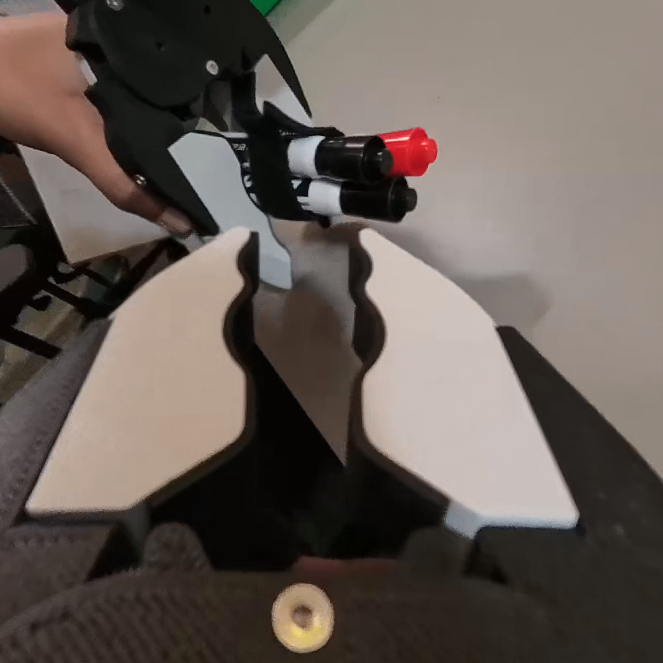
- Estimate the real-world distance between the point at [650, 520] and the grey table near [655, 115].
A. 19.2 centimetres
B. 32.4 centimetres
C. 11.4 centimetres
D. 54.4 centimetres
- A
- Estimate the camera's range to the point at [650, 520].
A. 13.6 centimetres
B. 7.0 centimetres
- B
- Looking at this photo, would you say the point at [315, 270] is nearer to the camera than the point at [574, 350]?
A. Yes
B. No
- B
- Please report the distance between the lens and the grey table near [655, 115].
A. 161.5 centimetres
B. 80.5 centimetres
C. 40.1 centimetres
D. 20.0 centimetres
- D
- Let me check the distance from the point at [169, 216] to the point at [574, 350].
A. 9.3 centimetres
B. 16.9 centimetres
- B
